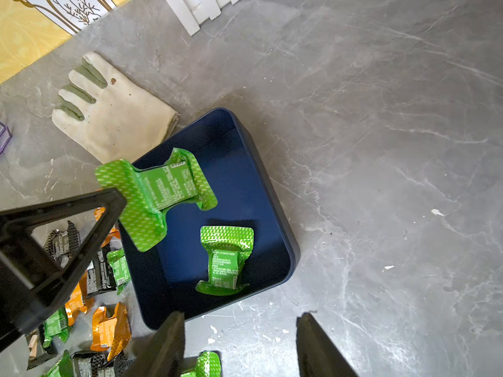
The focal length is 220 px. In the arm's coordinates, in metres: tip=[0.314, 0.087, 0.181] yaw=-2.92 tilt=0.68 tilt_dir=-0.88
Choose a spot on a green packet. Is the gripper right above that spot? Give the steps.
Green packet: at (226, 241)
Where the gripper would land: (286, 264)
Offset right in the image ≈ -0.072 m
Offset up in the image ≈ 0.023 m
Image right, in the arm's axes = (cos(yaw), sin(yaw)) = (cos(-2.92), sin(-2.92)) = (-0.976, -0.220)
Image up, in the arm's axes = (-sin(yaw), cos(yaw)) = (0.220, -0.976)
Move = offset right × image right + offset up × image up = -0.072 × (-0.976, -0.220) + 0.023 × (0.220, -0.976) = (0.075, -0.007) m
Goal = tip + move = (0.314, 0.087) + (0.075, -0.007) = (0.389, 0.080) m
Distance to move = √(0.075² + (-0.007)²) = 0.075 m
Lined up (within 0.02 m)? 0.075 ≥ 0.02, so no
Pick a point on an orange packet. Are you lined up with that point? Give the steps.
Orange packet: at (110, 329)
Where the gripper would land: (286, 264)
Offset right in the image ≈ -0.246 m
Offset up in the image ≈ -0.096 m
Image right, in the arm's axes = (cos(yaw), sin(yaw)) = (cos(-2.92), sin(-2.92)) = (-0.976, -0.220)
Image up, in the arm's axes = (-sin(yaw), cos(yaw)) = (0.220, -0.976)
Move = offset right × image right + offset up × image up = -0.246 × (-0.976, -0.220) + (-0.096) × (0.220, -0.976) = (0.219, 0.148) m
Goal = tip + move = (0.314, 0.087) + (0.219, 0.148) = (0.533, 0.235) m
Distance to move = √(0.219² + 0.148²) = 0.264 m
Lined up (within 0.02 m)? 0.264 ≥ 0.02, so no
